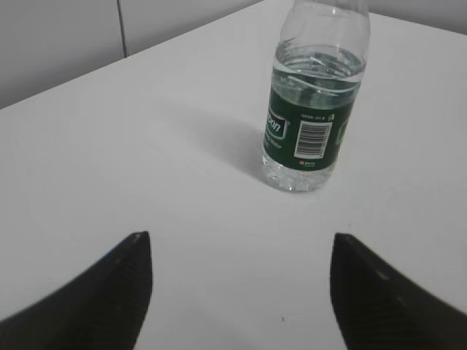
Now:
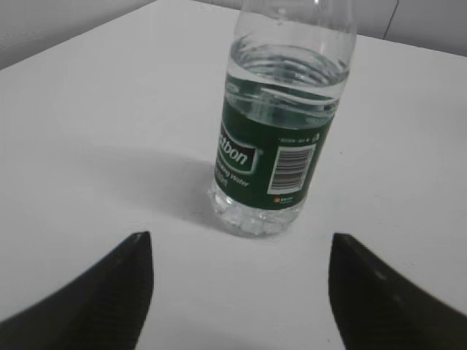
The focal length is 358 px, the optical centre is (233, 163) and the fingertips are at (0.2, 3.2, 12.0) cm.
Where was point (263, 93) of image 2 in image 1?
[295, 82]
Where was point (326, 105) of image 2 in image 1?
[345, 93]
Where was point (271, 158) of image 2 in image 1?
[296, 129]
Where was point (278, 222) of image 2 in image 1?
[307, 182]
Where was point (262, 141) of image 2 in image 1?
[290, 115]
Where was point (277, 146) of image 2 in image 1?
[300, 120]
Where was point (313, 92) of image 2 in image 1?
[334, 82]
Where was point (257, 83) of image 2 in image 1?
[292, 74]
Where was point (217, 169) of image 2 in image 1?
[264, 134]
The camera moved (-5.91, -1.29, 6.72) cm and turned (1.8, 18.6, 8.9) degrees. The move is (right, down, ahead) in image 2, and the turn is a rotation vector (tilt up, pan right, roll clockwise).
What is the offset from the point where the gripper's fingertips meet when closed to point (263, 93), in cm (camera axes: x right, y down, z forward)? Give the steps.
Match in image 1: (295, 82)
Lens distortion: small
With the camera's turn undone = (295, 82) rotated by (-1.8, -18.6, -8.9) degrees = (166, 94)
Disparity in x = 166 - 263 = -97 px
Pixels from centre = 166 - 233 = -67 px
Depth = (focal length · move right - pixels from centre · move ahead) / disparity = (358 · (-5.91) - (-67) · 6.72) / (-97) = (-2115.78 - (-450.24)) / (-97) = -1665.54 / (-97) = 17.2 cm
Right of the camera = (x - centre x) · depth / focal length = (263 - 233) · 17.2 / 358 = 1.4 cm
Down from the camera = (y - centre y) · depth / focal length = (93 - 163) · 17.2 / 358 = -3.4 cm
Offset = (right, down, depth) - fingertips = (1.4, -3.4, 17.2) - (0.2, 3.2, 12.0) = (1.2, -6.6, 5.2) cm
Between the fingers? no
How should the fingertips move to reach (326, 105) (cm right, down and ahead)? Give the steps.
Match in image 1: (345, 93)
Lens distortion: small
With the camera's turn undone = (345, 93) rotated by (-1.8, -18.6, -8.9) degrees = (215, 100)
Disparity in x = 215 - 326 = -111 px
Pixels from centre = 215 - 233 = -18 px
Depth = (focal length · move right - pixels from centre · move ahead) / disparity = (358 · (-5.91) - (-18) · 6.72) / (-111) = (-2115.78 - (-120.96)) / (-111) = -1994.82 / (-111) = 18.0 cm
Right of the camera = (x - centre x) · depth / focal length = (326 - 233) · 18.0 / 358 = 4.7 cm
Down from the camera = (y - centre y) · depth / focal length = (105 - 163) · 18.0 / 358 = -2.9 cm
Offset = (right, down, depth) - fingertips = (4.7, -2.9, 18.0) - (0.2, 3.2, 12.0) = (4.5, -6.1, 6.0) cm
Between the fingers? no
